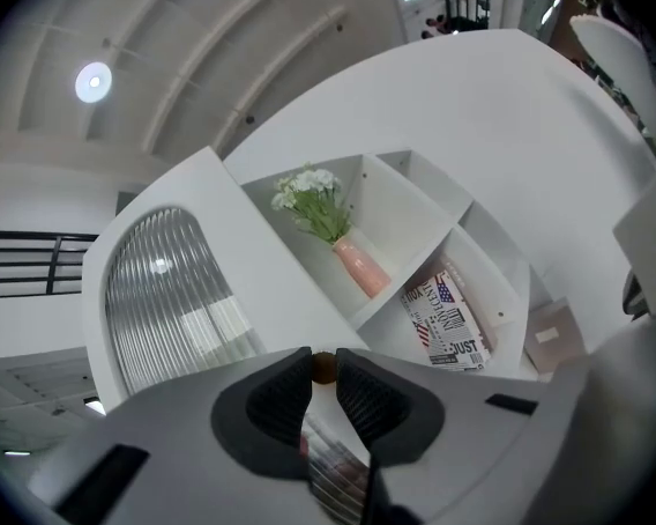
### Compute the depth of the spot at pixel (452, 246) in camera coordinates. I need it in centimeters.
39.2 cm

### Depth reading at the spot at pixel (191, 198)? I need it in centimeters.
14.9 cm

### Looking at this photo, what's the depth of the spot at pixel (442, 161)? I need it in centimeters.
56.2 cm

### Give the depth of the spot at pixel (317, 204) relative to the camera. I need it in centimeters.
32.0 cm

